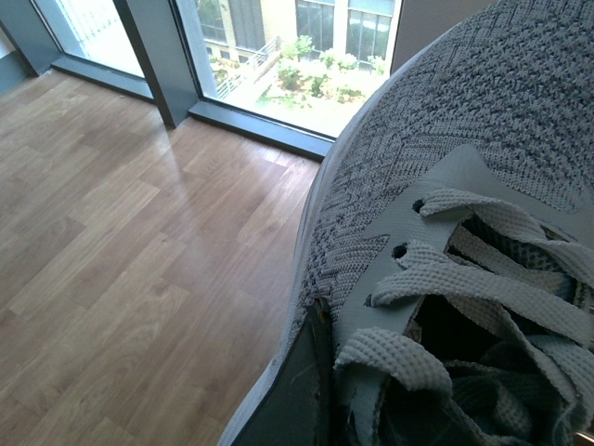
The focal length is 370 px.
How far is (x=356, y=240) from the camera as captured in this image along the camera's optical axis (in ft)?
0.303

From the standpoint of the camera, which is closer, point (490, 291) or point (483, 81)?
point (490, 291)

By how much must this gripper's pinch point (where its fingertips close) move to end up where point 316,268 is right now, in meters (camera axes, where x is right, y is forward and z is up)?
(-0.004, -0.003, 0.010)

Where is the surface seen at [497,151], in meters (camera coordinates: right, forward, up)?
(0.050, 0.092, 0.019)

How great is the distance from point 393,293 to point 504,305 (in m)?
0.023

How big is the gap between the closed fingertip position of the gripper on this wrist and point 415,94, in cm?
6.5

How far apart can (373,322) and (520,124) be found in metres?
0.063

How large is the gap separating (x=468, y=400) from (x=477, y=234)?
1.44 inches

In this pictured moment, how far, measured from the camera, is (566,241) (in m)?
0.083

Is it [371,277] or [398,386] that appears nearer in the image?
[398,386]

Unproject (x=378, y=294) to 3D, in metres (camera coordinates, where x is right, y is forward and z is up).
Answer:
(0.017, 0.077, -0.014)

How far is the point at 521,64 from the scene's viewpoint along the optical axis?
9.8 cm

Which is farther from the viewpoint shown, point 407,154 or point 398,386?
point 407,154

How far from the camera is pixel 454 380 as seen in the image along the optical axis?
0.253 ft

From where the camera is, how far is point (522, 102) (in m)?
0.095

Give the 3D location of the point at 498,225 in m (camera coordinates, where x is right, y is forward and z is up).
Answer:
(0.045, 0.083, 0.001)

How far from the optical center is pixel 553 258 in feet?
0.265

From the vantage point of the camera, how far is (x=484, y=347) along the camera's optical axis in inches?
3.31

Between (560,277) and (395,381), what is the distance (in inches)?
1.86

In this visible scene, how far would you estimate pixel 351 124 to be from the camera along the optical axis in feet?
0.400

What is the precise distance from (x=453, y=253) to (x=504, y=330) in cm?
1.9

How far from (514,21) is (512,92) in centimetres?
2.4

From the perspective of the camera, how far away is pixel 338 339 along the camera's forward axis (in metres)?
0.078
